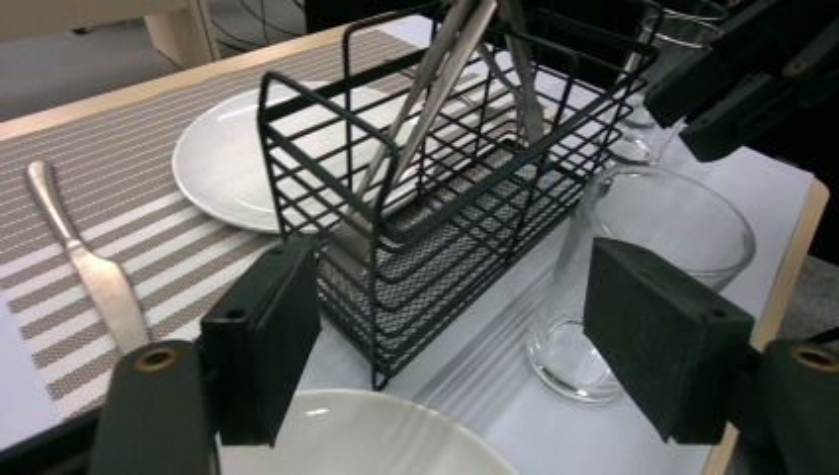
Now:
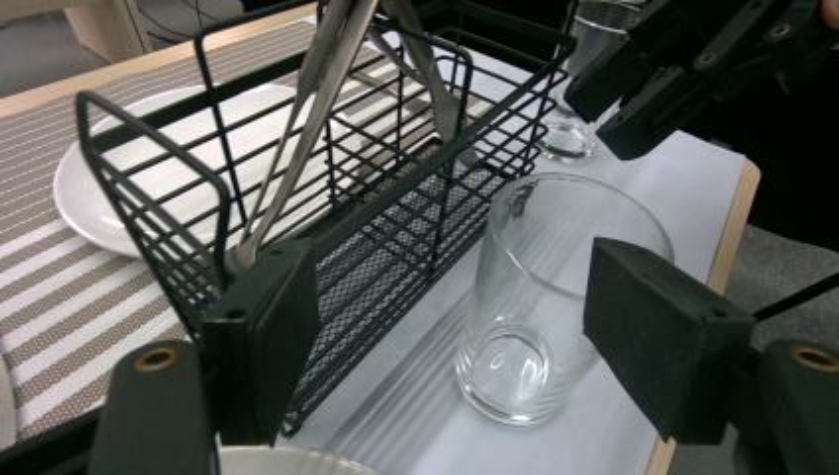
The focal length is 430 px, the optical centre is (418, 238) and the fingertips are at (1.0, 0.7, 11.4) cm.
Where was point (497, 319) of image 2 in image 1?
[567, 306]
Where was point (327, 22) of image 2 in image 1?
[449, 21]
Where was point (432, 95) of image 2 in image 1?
[522, 95]
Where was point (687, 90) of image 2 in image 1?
[774, 95]
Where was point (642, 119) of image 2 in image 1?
[727, 122]
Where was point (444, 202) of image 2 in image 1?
[532, 189]
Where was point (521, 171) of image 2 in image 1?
[591, 173]
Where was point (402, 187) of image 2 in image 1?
[498, 174]
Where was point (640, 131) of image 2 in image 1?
[723, 133]
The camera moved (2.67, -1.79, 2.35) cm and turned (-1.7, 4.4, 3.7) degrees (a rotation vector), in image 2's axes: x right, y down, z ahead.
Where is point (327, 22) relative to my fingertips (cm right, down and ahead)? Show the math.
In image 1: (449, 21)
Lens distortion: small
Without the rotation = (449, 21) rotated by (1.7, -4.4, -3.7) degrees = (401, 5)
Shift in x = 401 - 327 = 74 px
Pixels from centre = 401 - 418 = -17 px
Depth = (focal length * move right - pixels from centre * move ahead) / shift = (430 * 2.67 - (-17) * 2.35) / 74 = (1148.1 - (-39.95)) / 74 = 1188.05 / 74 = 16.1 cm
Right of the camera = (x - centre x) * depth / focal length = (327 - 418) * 16.1 / 430 = -3.4 cm
Down from the camera = (y - centre y) * depth / focal length = (22 - 238) * 16.1 / 430 = -8.1 cm
From the fingertips = (right, down, depth) - fingertips = (-3.4, -8.1, 16.1) - (1.0, 0.7, 11.4) = (-4.4, -8.8, 4.7) cm
Is that point where the fingertips would close? no
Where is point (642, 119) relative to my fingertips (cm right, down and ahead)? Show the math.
In image 1: (727, 122)
Lens distortion: small
Without the rotation = (727, 122) rotated by (1.7, -4.4, -3.7) degrees = (674, 96)
Shift in x = 674 - 642 = 32 px
Pixels from centre = 674 - 418 = 256 px
Depth = (focal length * move right - pixels from centre * move ahead) / shift = (430 * 2.67 - 256 * 2.35) / 32 = (1148.1 - 601.6) / 32 = 546.5 / 32 = 17.1 cm
Right of the camera = (x - centre x) * depth / focal length = (642 - 418) * 17.1 / 430 = 8.9 cm
Down from the camera = (y - centre y) * depth / focal length = (119 - 238) * 17.1 / 430 = -4.7 cm
From the fingertips = (right, down, depth) - fingertips = (8.9, -4.7, 17.1) - (1.0, 0.7, 11.4) = (7.9, -5.4, 5.7) cm
Is that point where the fingertips would close? no
